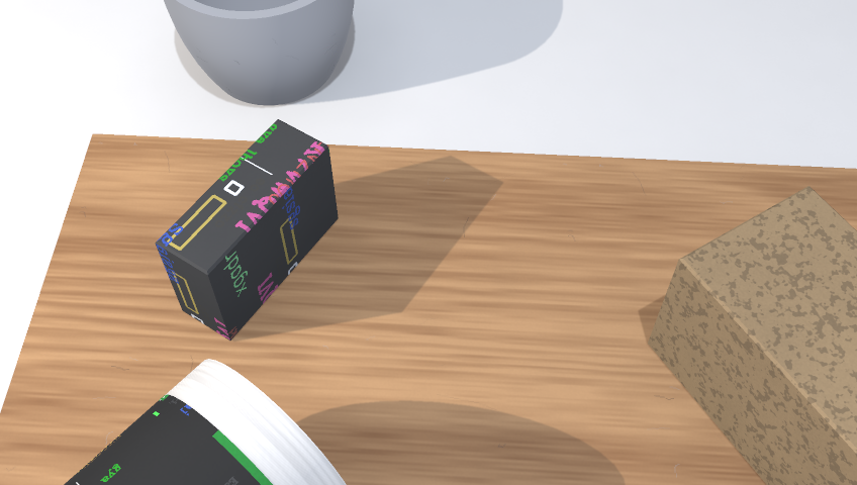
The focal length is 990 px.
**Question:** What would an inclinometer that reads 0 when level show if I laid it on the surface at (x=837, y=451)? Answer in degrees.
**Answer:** 90

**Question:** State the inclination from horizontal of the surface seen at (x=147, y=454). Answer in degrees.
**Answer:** 20

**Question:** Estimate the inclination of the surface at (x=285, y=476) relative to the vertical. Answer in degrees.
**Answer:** 56

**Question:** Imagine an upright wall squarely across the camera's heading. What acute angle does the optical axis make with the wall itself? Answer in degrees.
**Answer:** 34

